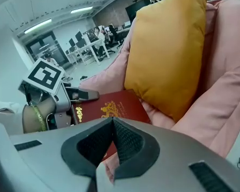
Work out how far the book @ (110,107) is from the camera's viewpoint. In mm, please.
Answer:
About 220 mm from the camera.
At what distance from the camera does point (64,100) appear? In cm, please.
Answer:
Roughly 14 cm.
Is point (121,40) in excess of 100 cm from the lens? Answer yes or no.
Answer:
Yes
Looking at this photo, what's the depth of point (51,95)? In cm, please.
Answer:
12 cm.
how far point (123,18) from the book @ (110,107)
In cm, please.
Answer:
Straight line: 474 cm.
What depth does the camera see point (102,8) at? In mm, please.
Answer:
Depth: 2882 mm.
